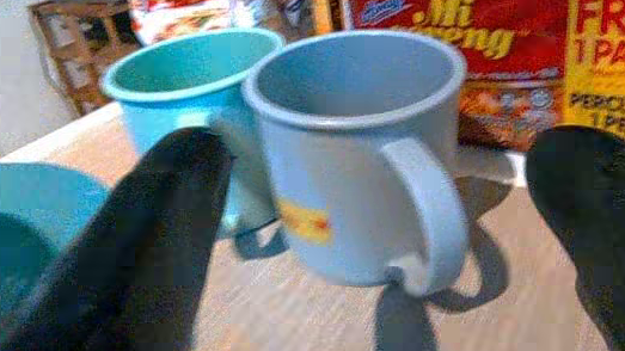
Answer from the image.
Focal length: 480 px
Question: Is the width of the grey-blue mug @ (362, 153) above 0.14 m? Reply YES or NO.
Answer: NO.

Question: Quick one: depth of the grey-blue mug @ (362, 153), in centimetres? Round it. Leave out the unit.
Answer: 15

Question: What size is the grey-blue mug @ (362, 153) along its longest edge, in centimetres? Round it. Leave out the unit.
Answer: 11

